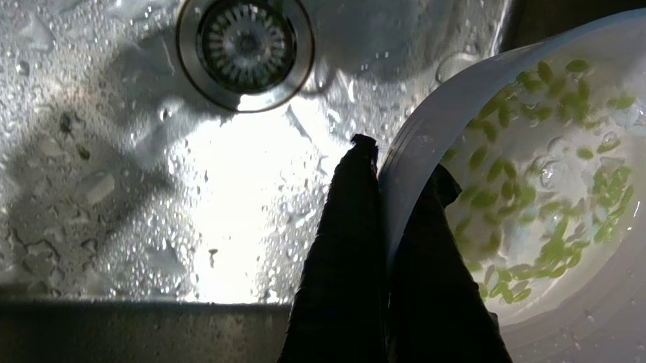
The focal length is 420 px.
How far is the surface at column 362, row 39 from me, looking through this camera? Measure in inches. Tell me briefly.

The estimated depth of the surface at column 362, row 39 from the camera is 14.7 inches.

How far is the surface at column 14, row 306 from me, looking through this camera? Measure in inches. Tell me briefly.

The estimated depth of the surface at column 14, row 306 from the camera is 16.4 inches.

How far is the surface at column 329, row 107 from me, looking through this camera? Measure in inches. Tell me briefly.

The estimated depth of the surface at column 329, row 107 from the camera is 15.5 inches.

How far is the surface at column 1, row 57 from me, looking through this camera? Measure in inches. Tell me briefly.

The estimated depth of the surface at column 1, row 57 from the camera is 13.8 inches.

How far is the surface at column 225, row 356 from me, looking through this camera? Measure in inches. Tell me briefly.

The estimated depth of the surface at column 225, row 356 from the camera is 16.3 inches.

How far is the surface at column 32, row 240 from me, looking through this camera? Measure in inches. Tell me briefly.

The estimated depth of the surface at column 32, row 240 from the camera is 15.9 inches.

